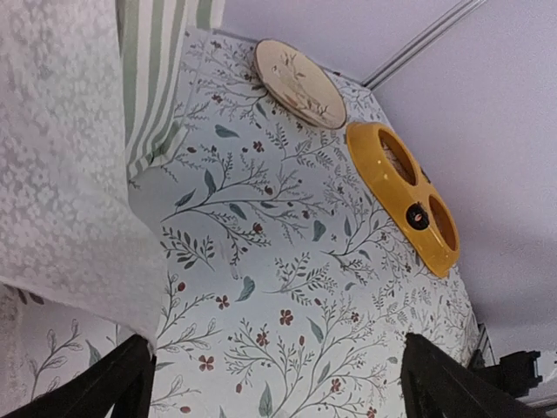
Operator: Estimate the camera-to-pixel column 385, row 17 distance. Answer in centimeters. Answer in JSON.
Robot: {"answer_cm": 54.5}
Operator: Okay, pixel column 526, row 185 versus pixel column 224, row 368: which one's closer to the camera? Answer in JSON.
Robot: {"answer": "pixel column 224, row 368"}
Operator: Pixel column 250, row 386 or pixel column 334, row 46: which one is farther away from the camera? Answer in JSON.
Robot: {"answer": "pixel column 334, row 46"}
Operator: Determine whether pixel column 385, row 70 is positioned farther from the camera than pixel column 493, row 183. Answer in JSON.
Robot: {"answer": true}
